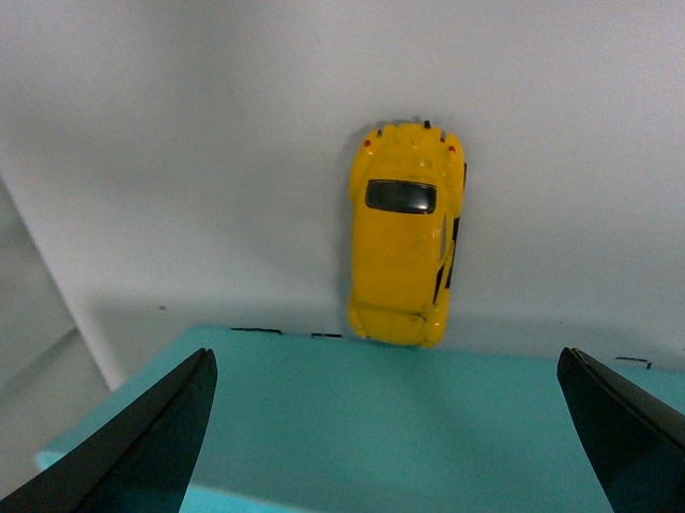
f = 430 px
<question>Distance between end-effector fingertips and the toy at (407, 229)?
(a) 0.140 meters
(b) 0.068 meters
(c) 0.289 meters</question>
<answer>b</answer>
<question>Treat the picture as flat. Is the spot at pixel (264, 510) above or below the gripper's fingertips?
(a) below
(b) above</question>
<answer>a</answer>
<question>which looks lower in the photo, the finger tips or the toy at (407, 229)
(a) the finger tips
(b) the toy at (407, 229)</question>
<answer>a</answer>
